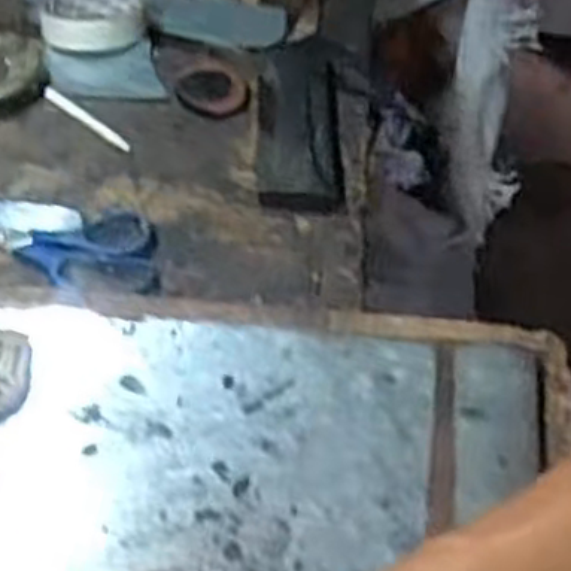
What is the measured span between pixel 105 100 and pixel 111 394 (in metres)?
0.276

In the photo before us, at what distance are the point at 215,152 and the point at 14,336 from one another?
21.5cm

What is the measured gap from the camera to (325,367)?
23.03 inches

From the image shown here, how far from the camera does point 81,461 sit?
555 mm

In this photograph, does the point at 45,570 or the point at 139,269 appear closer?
the point at 45,570

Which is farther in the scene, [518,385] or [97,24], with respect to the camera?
[97,24]

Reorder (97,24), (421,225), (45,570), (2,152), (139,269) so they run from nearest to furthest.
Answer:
(45,570), (139,269), (2,152), (97,24), (421,225)

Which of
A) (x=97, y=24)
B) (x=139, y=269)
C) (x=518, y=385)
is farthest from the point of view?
(x=97, y=24)

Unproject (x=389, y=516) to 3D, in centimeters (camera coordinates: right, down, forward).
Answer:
(5.1, 11.3, 53.4)

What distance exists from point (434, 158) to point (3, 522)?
77.0 centimetres

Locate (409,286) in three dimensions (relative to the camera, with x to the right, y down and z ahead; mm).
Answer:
(123, 1, 1072)

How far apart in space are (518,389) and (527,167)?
1.519 meters

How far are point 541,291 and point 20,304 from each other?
4.549 ft

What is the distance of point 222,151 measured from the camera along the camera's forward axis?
734 millimetres

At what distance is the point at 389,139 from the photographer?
3.826 feet

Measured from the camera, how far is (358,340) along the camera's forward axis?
593mm

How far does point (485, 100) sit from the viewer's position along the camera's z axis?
1.104m

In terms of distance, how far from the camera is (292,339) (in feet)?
1.944

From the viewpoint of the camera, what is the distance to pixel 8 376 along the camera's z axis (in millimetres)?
574

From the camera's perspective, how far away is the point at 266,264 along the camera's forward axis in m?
0.674

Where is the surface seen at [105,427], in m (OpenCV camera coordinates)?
(-0.097, 0.076, 0.566)

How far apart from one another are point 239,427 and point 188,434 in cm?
2.7

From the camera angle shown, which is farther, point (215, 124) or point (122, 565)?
point (215, 124)
